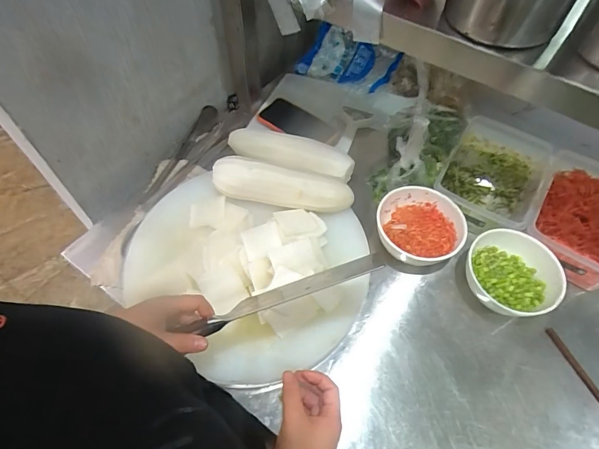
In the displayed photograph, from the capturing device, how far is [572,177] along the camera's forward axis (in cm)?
68.2

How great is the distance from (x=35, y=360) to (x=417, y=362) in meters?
0.457

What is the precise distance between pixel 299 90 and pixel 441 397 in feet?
2.202

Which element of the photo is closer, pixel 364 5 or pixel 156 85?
pixel 364 5

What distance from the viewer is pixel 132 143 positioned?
2.209 feet

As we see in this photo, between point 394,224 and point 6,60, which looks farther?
point 394,224

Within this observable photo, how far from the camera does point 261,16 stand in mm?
849

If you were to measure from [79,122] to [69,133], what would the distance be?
2.3 cm

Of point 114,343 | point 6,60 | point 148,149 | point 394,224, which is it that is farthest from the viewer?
point 148,149

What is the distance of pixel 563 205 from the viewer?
66.1cm

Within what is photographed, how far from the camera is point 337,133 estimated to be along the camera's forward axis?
2.471 ft

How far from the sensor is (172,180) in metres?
0.704

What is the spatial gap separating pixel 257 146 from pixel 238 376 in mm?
419

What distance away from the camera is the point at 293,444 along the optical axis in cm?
35.8

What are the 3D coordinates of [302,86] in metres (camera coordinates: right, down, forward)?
(0.006, -0.321, 0.865)

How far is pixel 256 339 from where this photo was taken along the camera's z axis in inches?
20.07

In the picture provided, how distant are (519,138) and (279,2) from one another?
55.7cm

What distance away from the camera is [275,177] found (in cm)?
59.3

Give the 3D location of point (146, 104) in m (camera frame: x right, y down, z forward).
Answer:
(-0.273, -0.215, 0.662)

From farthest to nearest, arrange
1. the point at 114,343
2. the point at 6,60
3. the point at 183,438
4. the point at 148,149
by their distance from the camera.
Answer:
the point at 148,149, the point at 6,60, the point at 114,343, the point at 183,438

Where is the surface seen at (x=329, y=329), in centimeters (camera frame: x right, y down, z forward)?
(4.3, 15.0, 53.0)

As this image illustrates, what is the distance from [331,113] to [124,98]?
425 millimetres

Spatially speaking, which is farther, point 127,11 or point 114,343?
point 127,11
